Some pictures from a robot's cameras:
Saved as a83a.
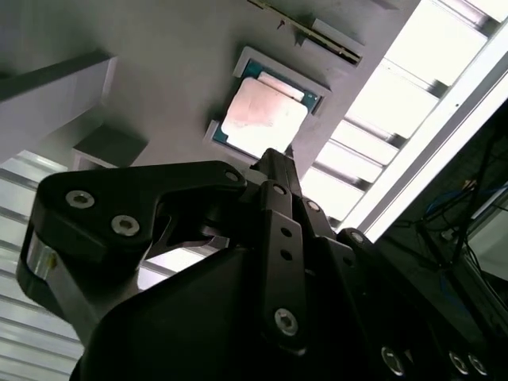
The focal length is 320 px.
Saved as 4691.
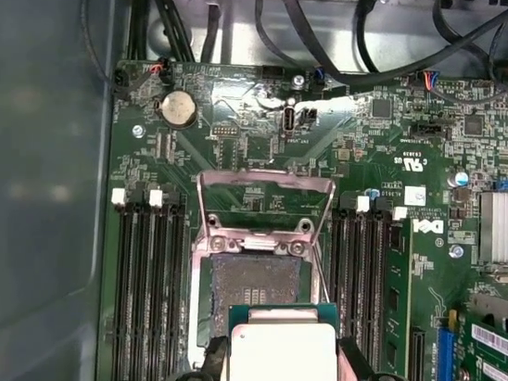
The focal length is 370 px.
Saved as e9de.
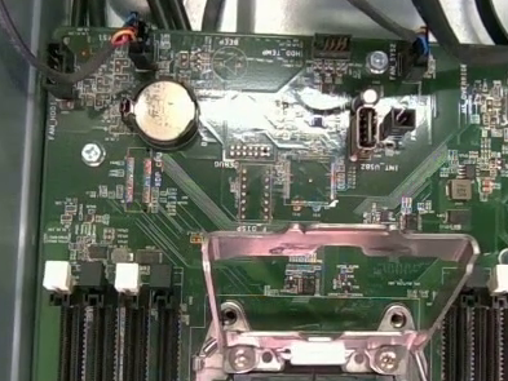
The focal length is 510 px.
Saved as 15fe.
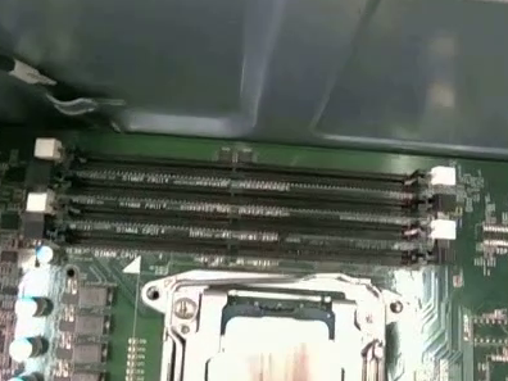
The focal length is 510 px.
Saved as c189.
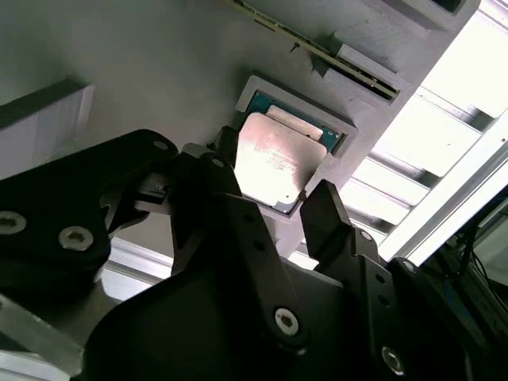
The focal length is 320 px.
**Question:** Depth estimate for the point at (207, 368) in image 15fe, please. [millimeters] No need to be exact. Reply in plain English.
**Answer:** It's about 184 mm away.

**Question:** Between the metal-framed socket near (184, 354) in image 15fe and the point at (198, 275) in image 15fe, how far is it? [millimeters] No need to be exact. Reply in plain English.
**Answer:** Around 30 mm.

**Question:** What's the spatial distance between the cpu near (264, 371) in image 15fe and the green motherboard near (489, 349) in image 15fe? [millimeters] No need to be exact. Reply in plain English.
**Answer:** Around 92 mm, point to point.

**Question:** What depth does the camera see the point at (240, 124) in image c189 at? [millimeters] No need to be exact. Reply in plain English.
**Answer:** It's 159 mm away.

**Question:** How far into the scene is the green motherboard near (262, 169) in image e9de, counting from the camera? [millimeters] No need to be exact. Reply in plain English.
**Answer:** Estimated at 175 mm.

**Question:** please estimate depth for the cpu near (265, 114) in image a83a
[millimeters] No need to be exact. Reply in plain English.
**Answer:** Depth: 188 mm.

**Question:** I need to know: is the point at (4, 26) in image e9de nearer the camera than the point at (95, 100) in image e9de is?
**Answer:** yep

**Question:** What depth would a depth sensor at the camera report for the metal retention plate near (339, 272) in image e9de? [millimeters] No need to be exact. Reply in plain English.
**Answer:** I'd estimate 169 mm.

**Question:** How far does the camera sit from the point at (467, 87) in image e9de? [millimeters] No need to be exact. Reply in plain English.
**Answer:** Roughly 179 mm.

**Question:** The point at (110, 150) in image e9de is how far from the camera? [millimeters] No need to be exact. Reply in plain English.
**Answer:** It's roughly 176 mm from the lens.

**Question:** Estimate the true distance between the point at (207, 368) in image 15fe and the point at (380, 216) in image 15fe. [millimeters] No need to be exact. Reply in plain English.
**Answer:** It's about 90 mm.

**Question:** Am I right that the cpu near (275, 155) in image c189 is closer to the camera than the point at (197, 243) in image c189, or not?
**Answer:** nope

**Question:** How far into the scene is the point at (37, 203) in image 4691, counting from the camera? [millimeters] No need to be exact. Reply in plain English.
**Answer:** That's 154 mm.

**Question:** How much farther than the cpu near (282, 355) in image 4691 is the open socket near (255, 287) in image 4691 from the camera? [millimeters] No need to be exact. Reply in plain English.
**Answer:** About 70 mm further away.

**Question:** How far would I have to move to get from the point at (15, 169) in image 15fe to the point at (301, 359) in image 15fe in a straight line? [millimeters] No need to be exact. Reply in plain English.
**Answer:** I get 134 mm.

